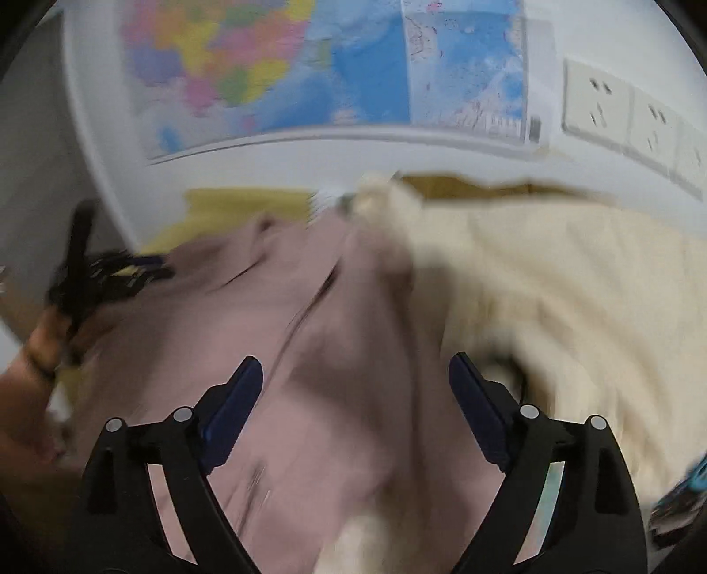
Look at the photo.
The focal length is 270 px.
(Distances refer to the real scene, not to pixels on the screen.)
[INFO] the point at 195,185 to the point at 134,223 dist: 731 millimeters
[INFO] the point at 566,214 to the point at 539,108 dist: 124 millimeters
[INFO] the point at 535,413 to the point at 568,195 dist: 259 millimeters
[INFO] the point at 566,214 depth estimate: 170 millimeters
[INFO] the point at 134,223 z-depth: 921 millimeters
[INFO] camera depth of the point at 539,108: 184 millimeters
